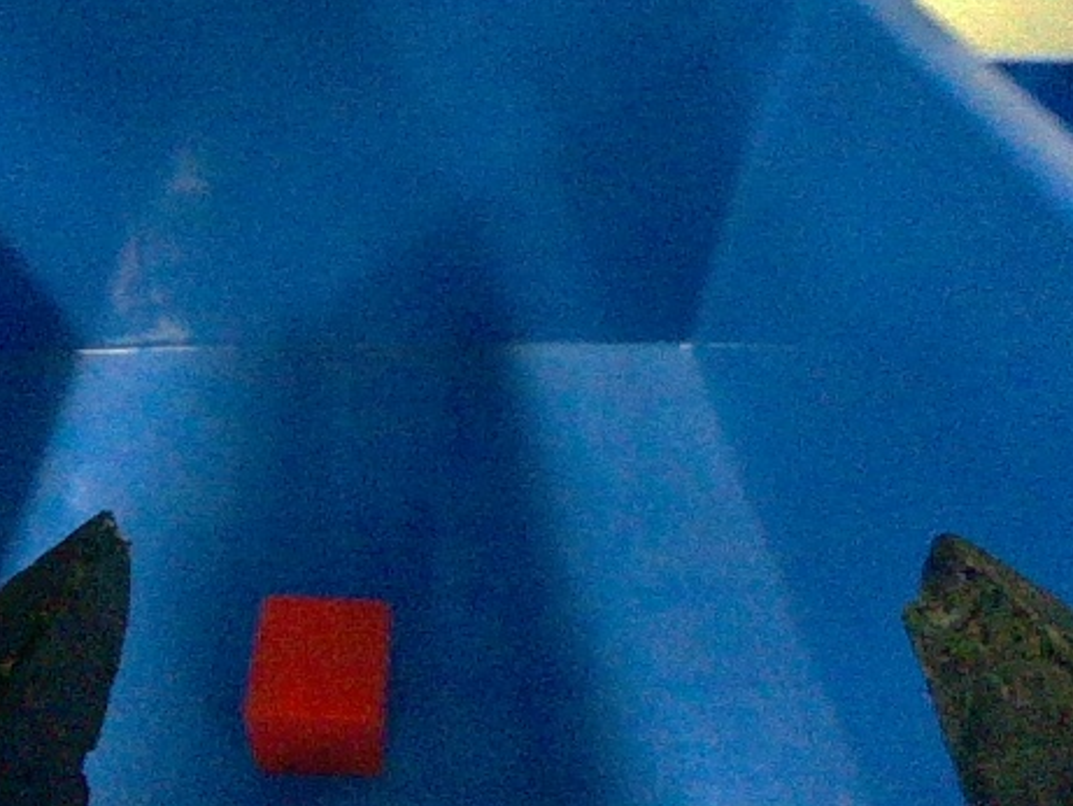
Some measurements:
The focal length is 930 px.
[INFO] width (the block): 38 mm
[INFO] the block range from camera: 248 mm
